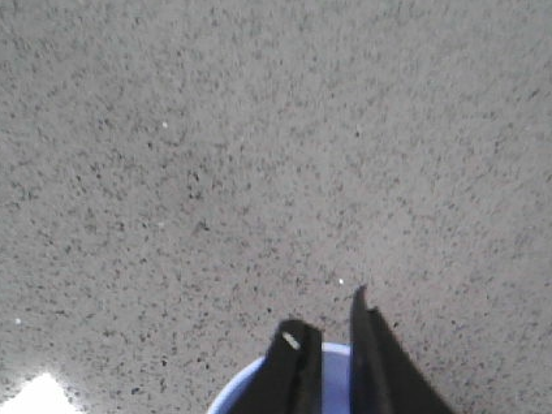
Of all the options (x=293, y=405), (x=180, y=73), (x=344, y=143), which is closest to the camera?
(x=293, y=405)

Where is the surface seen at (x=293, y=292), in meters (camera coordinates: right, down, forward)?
(0.009, 0.045, 0.341)

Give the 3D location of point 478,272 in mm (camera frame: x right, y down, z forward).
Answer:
(109, 36, 342)

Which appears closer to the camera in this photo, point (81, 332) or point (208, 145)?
point (81, 332)

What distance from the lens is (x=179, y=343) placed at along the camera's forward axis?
33.1cm

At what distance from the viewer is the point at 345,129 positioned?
38.7cm

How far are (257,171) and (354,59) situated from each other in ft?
0.34

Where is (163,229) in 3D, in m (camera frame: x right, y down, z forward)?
(-0.062, 0.012, 0.361)

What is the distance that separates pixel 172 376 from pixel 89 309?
58mm

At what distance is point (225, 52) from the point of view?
1.367ft

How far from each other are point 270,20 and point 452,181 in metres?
0.17

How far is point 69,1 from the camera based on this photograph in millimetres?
440

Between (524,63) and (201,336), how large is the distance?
26.5cm

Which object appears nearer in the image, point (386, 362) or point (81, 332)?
point (386, 362)

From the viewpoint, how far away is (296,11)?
0.43 meters

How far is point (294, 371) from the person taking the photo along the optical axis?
0.09 m

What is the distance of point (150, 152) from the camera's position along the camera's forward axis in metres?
0.38

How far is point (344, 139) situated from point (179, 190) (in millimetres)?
102

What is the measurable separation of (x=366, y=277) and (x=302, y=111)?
0.11m

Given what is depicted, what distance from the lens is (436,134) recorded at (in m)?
0.38

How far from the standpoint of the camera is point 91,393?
0.32 m

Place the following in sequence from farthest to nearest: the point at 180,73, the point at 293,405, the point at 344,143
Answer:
1. the point at 180,73
2. the point at 344,143
3. the point at 293,405

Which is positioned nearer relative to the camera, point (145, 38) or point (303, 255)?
point (303, 255)
